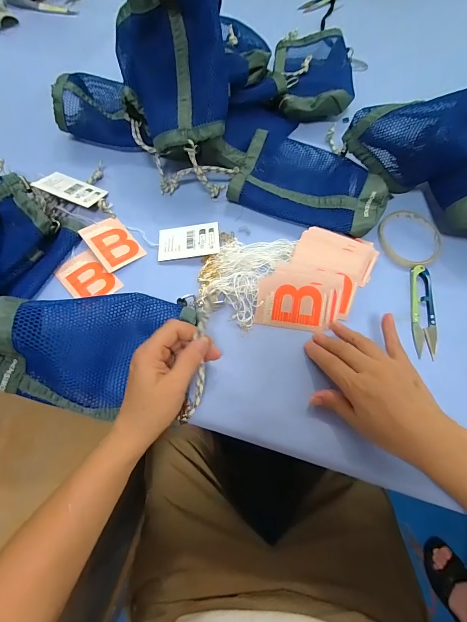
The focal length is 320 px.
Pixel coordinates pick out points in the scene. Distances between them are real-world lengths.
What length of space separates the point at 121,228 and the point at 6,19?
2.001ft

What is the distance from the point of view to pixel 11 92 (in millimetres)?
751

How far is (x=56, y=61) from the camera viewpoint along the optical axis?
2.457 feet

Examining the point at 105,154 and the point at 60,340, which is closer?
the point at 60,340

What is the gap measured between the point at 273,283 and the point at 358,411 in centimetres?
16.6

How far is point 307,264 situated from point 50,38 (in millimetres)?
822

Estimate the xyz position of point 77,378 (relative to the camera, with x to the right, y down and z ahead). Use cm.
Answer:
(-15.6, 6.7, 32.2)

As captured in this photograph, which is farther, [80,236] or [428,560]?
[428,560]

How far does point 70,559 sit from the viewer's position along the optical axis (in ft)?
0.86

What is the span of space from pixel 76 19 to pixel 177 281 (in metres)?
0.73

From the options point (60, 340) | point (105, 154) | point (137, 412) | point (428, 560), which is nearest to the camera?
point (137, 412)

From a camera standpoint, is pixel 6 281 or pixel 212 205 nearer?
pixel 6 281

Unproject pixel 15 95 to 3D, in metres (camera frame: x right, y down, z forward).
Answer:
(-0.509, -0.505, 0.752)

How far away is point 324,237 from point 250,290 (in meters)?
0.12

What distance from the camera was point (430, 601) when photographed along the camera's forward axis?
83.1cm

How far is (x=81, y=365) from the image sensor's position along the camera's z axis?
0.33 metres

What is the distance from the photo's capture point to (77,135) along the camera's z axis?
514 millimetres

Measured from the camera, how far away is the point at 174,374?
0.29 metres

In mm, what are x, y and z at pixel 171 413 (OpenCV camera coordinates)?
(-56, 93, 290)

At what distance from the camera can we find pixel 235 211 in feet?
1.50

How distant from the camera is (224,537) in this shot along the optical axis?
17.40 inches

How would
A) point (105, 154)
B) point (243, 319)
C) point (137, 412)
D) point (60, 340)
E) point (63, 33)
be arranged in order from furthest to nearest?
point (63, 33)
point (105, 154)
point (243, 319)
point (60, 340)
point (137, 412)

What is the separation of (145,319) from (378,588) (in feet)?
1.40
